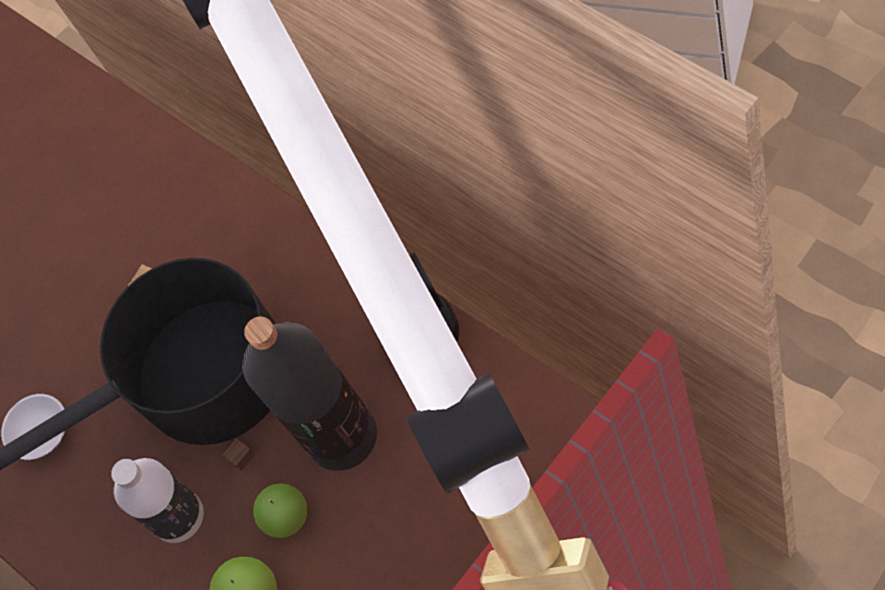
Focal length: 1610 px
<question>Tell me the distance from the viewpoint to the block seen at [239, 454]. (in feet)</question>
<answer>6.3</answer>
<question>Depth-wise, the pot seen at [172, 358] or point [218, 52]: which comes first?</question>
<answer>pot seen at [172, 358]</answer>
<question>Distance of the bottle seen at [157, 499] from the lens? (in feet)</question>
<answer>5.9</answer>
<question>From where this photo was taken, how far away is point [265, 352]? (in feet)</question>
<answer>5.4</answer>
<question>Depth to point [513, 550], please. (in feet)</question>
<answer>4.5</answer>
